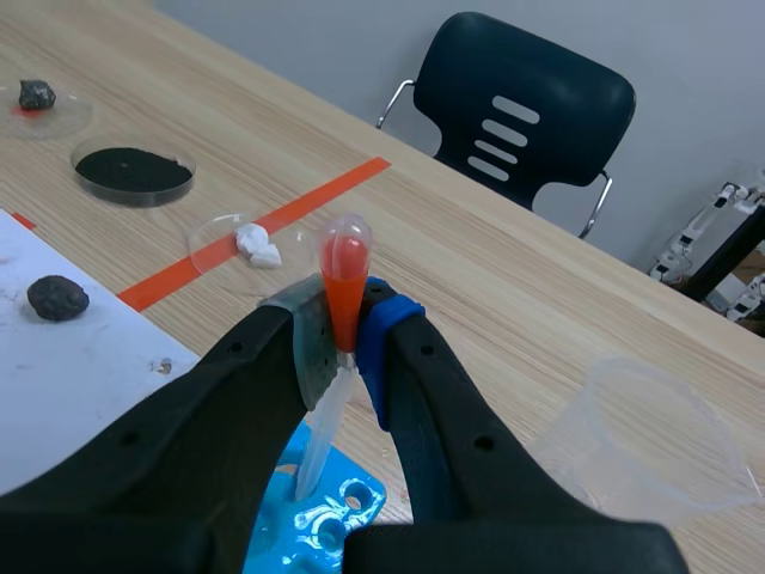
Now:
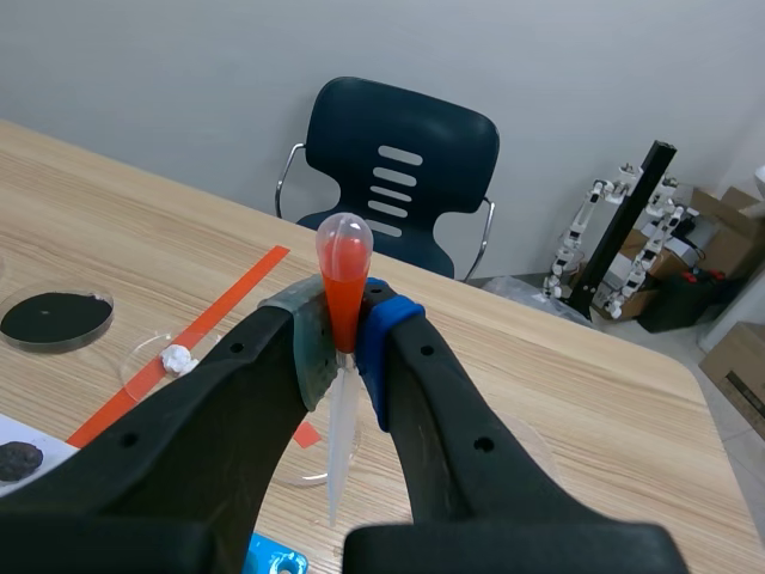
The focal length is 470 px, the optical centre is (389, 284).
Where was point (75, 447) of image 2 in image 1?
[126, 305]
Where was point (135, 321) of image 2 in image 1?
[215, 194]
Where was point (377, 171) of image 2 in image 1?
[486, 124]
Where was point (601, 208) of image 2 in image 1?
[726, 216]
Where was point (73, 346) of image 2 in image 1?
[145, 203]
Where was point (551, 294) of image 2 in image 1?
hidden
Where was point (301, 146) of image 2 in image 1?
[411, 83]
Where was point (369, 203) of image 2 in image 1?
[469, 159]
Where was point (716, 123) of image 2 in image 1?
out of view
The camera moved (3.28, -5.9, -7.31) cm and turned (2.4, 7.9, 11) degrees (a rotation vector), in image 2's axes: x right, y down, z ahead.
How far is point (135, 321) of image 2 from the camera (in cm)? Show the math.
Match in image 1: (215, 194)
Lens distortion: small
Corrected for the turn = (215, 194) rotated by (-2.4, -7.9, -11) degrees = (125, 252)
Parallax in y = 252 - 321 = -69 px
Pixels from centre = 252 - 284 = -32 px
Depth = (focal length * move down - pixels from centre * move ahead) / parallax = (470 * (-5.9) - (-32) * (-7.31)) / (-69) = (-2773 - 233.92) / (-69) = -3006.92 / (-69) = 43.6 cm
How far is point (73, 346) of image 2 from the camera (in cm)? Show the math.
Match in image 1: (145, 203)
Lens distortion: small
Corrected for the turn = (145, 203) rotated by (-2.4, -7.9, -11) degrees = (47, 275)
Parallax in y = 275 - 346 = -71 px
Pixels from centre = 275 - 284 = -9 px
Depth = (focal length * move down - pixels from centre * move ahead) / parallax = (470 * (-5.9) - (-9) * (-7.31)) / (-71) = (-2773 - 65.79) / (-71) = -2838.79 / (-71) = 40.0 cm
